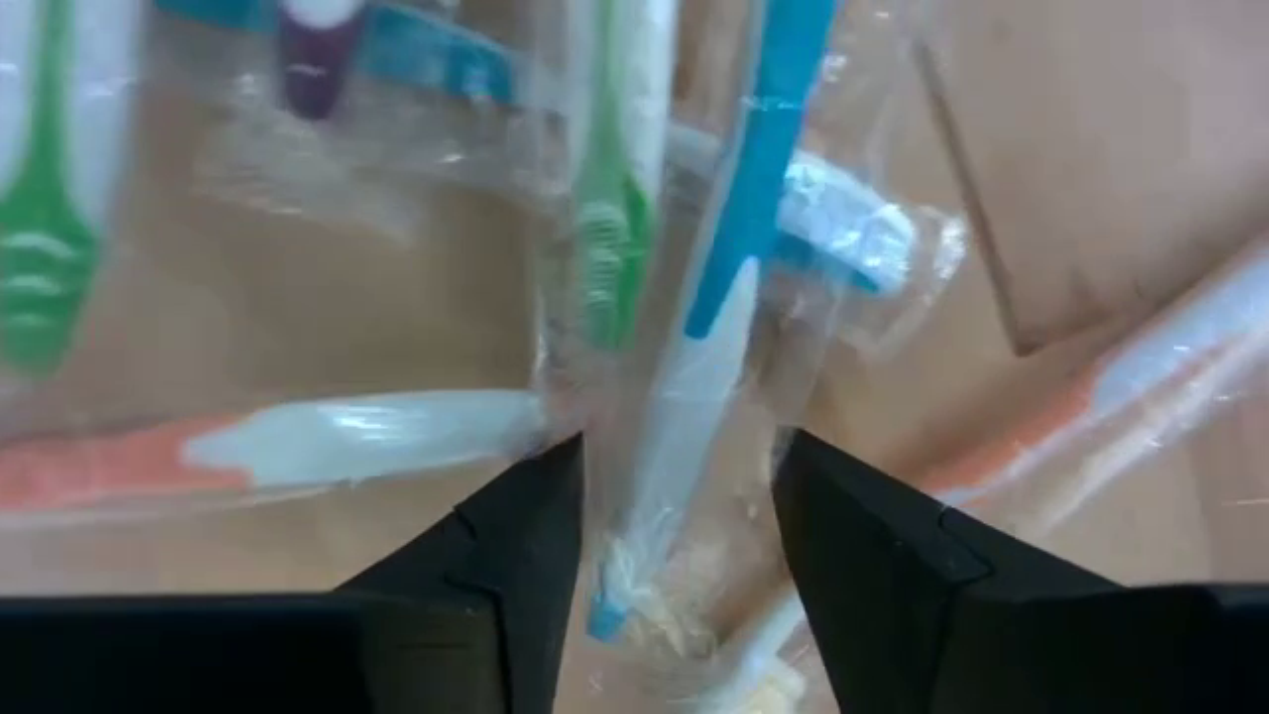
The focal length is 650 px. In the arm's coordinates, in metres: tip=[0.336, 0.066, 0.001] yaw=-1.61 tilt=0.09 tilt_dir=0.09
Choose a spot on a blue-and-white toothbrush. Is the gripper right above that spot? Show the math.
Blue-and-white toothbrush: pixel (704, 377)
Spot straight below the gripper: (694, 461)
Offset right in the image ≈ 0.000 m
Offset up in the image ≈ 0.018 m
Image right, in the arm's axes = (cos(yaw), sin(yaw)) = (cos(-1.61), sin(-1.61)) = (-0.039, -0.999)
Image up, in the arm's axes = (-sin(yaw), cos(yaw)) = (0.999, -0.039)
Move = offset right × image right + offset up × image up = 0.000 × (-0.039, -0.999) + 0.018 × (0.999, -0.039) = (0.018, -0.001) m
New position = tip + move = (0.336, 0.066) + (0.018, -0.001) = (0.354, 0.065) m
Distance to move = √(0.018² + (-0.001)²) = 0.018 m
Lined up (within 0.02 m)? 0.018 < 0.02, so yes
